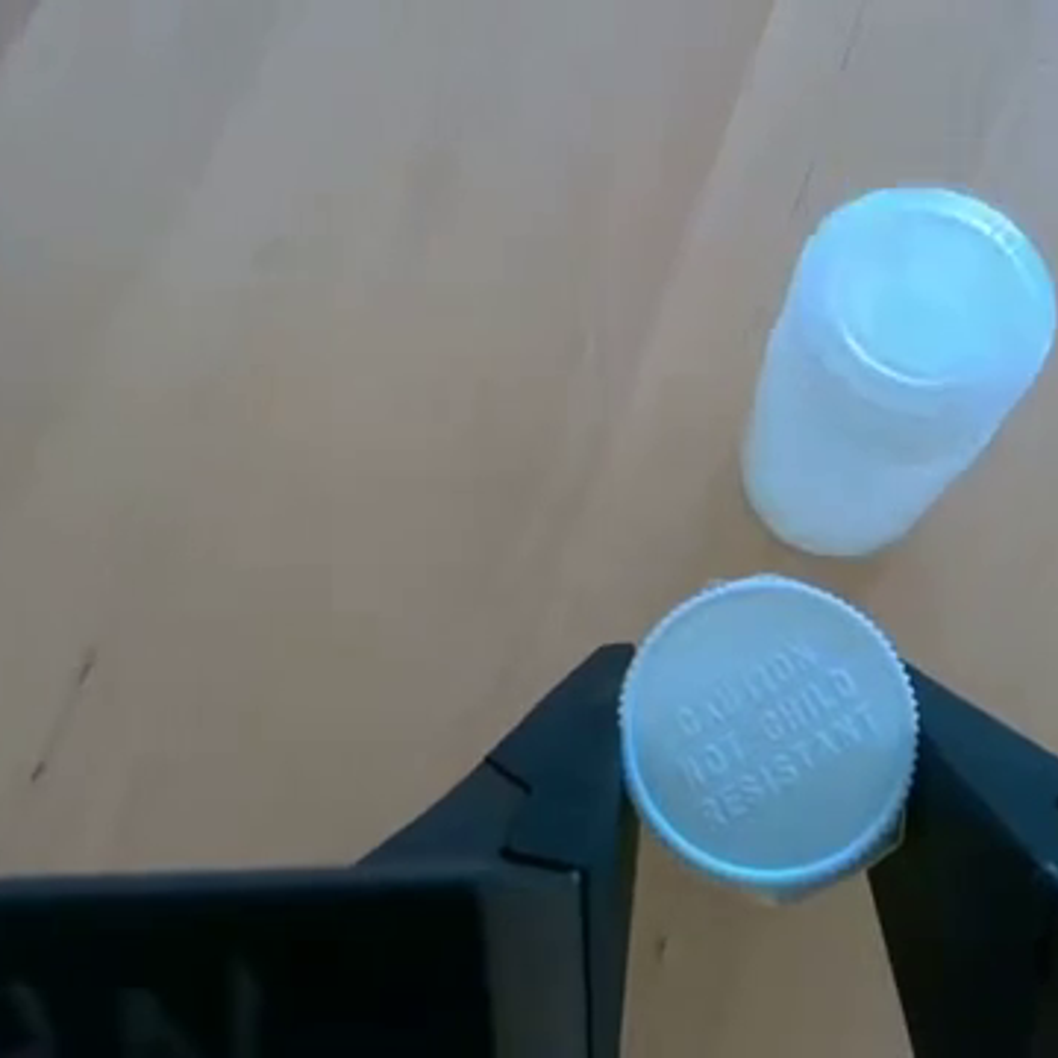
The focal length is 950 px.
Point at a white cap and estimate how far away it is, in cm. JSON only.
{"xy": [768, 700], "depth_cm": 8.4}
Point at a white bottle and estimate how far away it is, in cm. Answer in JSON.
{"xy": [918, 318], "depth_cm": 11.2}
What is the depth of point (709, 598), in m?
0.088
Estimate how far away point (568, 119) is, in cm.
19.2
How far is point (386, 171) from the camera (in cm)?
18.7
